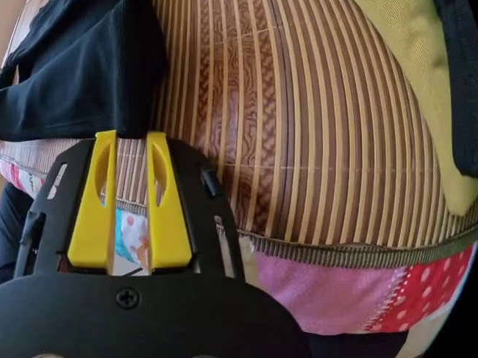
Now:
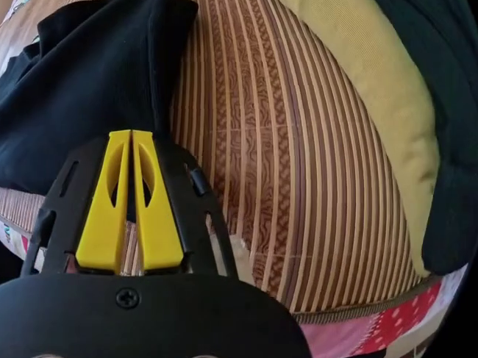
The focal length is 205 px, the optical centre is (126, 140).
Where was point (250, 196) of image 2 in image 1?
[233, 103]
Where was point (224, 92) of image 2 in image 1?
[208, 12]
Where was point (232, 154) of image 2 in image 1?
[214, 65]
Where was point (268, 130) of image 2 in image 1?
[249, 37]
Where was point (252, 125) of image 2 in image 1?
[233, 35]
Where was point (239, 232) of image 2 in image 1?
[222, 142]
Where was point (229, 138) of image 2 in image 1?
[212, 52]
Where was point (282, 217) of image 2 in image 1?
[268, 122]
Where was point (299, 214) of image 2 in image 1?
[288, 117]
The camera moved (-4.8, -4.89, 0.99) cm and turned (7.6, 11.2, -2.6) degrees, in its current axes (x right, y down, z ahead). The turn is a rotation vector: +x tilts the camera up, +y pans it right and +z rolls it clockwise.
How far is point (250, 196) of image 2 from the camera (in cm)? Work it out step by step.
Same point in image 1: (233, 103)
Lens distortion: too large to triangulate
Depth by eye ~ 14.2 cm
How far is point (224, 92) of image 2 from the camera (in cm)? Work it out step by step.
Same point in image 1: (208, 12)
Lens distortion: too large to triangulate
Depth by eye ~ 18.4 cm
